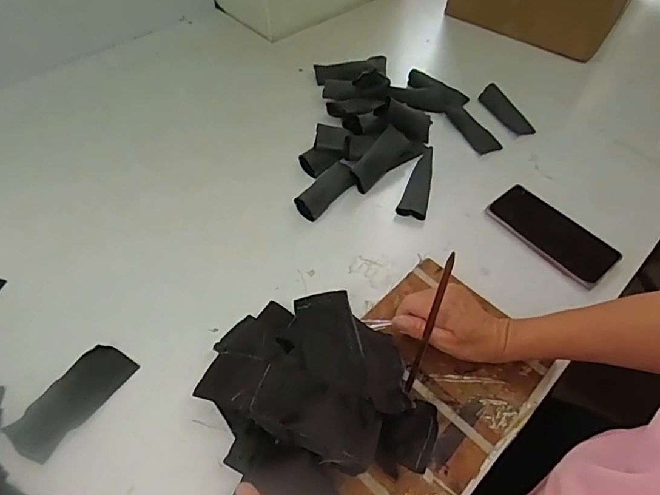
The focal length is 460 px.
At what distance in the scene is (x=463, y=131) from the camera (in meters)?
0.71

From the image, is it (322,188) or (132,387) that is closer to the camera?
(132,387)

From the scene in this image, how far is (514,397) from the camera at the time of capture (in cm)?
45.8

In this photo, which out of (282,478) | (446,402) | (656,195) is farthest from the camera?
(656,195)

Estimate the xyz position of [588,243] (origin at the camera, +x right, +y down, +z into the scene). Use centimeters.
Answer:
(32.9, -0.5, 57.5)

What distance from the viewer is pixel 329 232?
58.9 cm

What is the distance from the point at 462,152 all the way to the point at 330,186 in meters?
0.21

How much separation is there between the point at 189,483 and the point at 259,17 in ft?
2.54

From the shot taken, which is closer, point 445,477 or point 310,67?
point 445,477

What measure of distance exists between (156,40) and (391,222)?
556 millimetres

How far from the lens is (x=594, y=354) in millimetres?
417

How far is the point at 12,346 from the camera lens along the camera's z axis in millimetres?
491

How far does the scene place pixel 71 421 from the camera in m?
0.45

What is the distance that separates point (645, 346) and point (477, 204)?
0.28m

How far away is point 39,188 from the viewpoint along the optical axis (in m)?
0.62

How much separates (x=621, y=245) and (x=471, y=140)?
25.9 cm

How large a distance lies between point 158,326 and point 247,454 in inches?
7.05

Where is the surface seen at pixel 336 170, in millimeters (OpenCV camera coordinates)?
(11, -108, 643)

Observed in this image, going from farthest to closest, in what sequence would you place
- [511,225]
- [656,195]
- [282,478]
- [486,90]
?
[486,90], [656,195], [511,225], [282,478]

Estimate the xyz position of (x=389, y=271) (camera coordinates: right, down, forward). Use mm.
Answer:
(73, 29, 553)

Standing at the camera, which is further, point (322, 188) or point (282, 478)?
point (322, 188)

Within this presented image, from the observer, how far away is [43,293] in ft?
1.75

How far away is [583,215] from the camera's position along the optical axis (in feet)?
1.99
